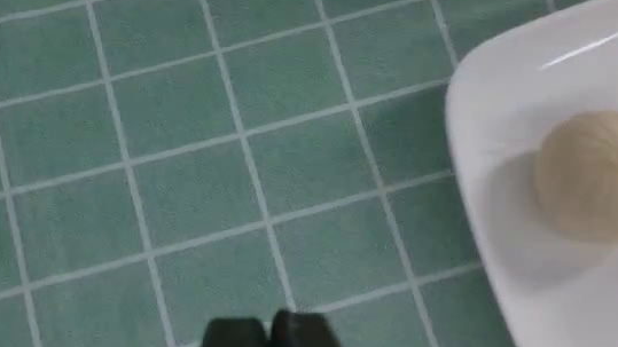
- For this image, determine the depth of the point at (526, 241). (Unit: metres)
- 0.41 m
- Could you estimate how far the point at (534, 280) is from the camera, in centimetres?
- 40 cm
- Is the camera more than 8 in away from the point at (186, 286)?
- Yes
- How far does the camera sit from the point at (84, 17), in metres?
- 0.44 m
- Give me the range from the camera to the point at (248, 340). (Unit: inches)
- 4 in
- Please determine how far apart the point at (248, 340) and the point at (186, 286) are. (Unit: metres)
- 0.30 m
